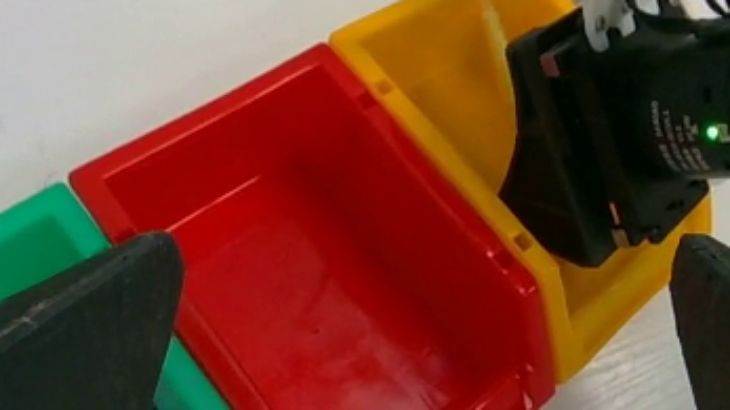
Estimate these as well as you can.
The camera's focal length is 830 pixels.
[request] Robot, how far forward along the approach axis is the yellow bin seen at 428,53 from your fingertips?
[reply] Roughly 0.231 metres.
